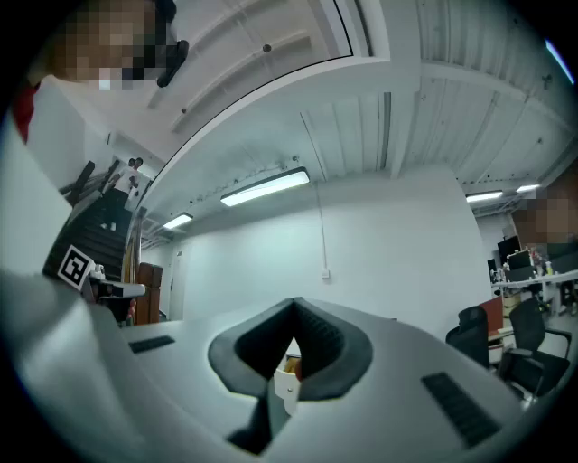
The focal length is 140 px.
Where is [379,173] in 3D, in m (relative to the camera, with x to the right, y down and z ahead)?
(1.198, -0.786, 1.616)

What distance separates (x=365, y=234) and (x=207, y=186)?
2.406 m

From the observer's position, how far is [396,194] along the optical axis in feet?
4.677

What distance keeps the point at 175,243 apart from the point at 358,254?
4785mm

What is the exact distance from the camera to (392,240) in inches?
50.77

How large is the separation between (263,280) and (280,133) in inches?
71.05

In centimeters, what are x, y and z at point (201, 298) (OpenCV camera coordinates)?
(-175.6, 132.6, 215.7)

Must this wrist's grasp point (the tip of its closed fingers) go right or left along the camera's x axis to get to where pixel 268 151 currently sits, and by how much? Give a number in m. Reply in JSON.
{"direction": "left", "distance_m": 0.279}

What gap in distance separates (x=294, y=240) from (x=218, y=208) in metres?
1.880

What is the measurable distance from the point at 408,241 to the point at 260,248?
1.903 metres

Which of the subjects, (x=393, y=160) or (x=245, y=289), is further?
(x=245, y=289)

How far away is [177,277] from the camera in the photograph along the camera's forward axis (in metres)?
2.786

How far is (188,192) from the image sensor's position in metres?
2.025

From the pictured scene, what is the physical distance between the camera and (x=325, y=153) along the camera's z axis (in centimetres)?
148.0

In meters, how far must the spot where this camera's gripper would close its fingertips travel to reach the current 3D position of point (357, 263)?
1.483

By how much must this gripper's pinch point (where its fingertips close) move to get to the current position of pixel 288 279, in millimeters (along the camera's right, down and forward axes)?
(-51, 570, 1526)

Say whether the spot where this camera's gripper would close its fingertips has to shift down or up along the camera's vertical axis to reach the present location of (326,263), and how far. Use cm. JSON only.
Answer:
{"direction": "down", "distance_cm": 33.5}

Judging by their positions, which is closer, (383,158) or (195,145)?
(195,145)

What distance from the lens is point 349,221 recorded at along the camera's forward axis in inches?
62.00

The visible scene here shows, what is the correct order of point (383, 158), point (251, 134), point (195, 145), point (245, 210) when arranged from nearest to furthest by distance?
point (195, 145) < point (251, 134) < point (383, 158) < point (245, 210)

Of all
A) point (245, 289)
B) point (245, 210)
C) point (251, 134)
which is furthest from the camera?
point (245, 210)

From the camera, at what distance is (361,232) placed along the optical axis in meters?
1.465

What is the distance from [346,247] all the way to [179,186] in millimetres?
2747

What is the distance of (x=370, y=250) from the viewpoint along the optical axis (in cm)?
135.7

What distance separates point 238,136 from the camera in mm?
1006

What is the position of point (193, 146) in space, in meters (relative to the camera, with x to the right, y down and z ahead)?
(-0.970, -0.809, 1.027)

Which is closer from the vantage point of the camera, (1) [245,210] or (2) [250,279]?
(2) [250,279]
